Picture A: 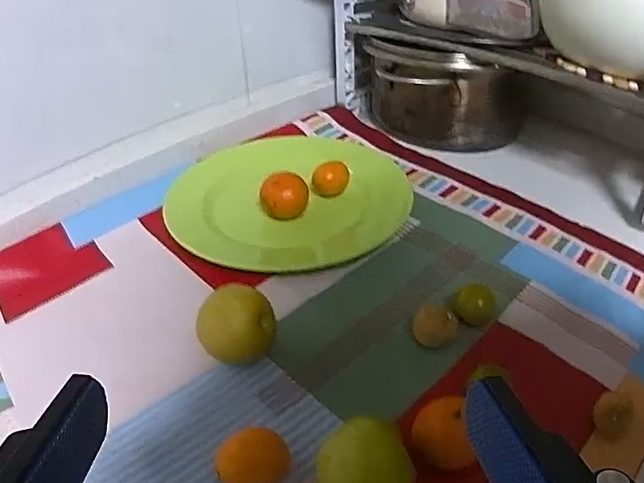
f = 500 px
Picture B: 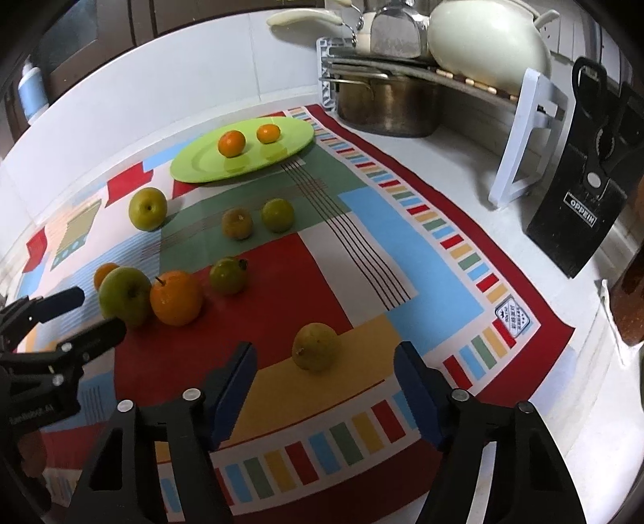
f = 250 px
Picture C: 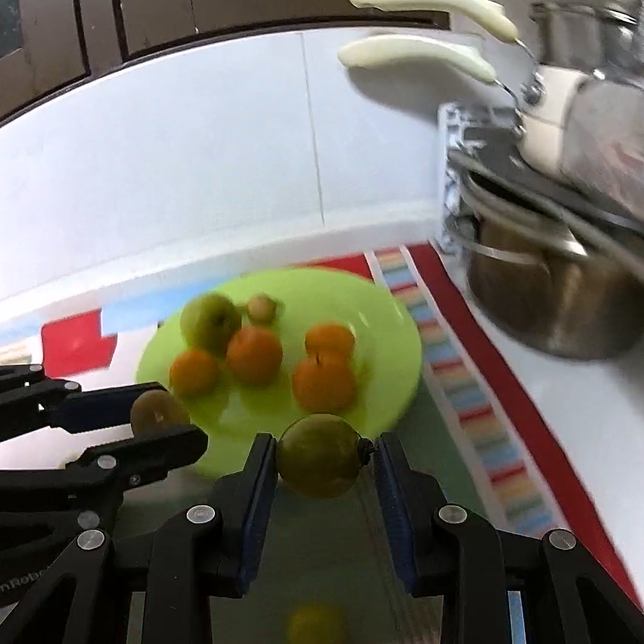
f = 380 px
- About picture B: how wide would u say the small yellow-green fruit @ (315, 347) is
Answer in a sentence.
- It's about 0.026 metres across.
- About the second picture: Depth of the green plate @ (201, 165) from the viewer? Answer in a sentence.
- The camera is 0.302 metres from the green plate @ (201, 165).
